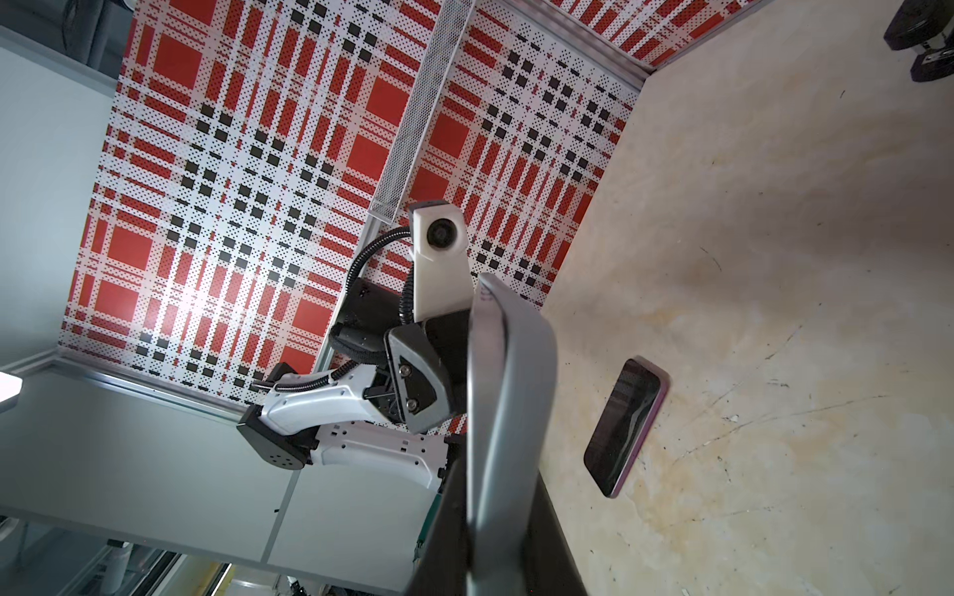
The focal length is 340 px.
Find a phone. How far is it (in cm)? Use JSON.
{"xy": [641, 388], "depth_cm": 39.4}
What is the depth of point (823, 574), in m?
0.210
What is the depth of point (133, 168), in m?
0.658
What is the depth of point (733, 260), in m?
0.353
